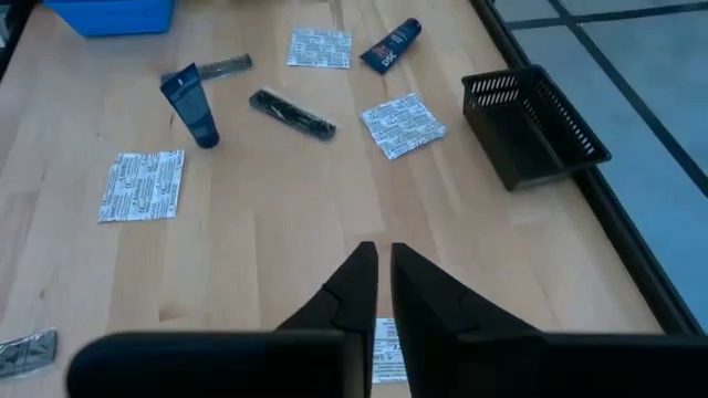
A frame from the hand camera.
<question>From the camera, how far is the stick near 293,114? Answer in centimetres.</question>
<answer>Its depth is about 46.9 centimetres.</answer>
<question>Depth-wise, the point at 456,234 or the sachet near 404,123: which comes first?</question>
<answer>The point at 456,234 is nearer the lens.</answer>
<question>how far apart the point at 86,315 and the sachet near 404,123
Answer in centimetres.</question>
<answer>The distance is about 40.4 centimetres.</answer>
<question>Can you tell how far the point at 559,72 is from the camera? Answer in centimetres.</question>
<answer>Somewhere near 176.5 centimetres.</answer>
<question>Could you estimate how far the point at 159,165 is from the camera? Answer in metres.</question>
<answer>About 0.426 metres from the camera.</answer>
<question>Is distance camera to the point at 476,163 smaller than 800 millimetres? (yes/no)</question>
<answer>Yes</answer>
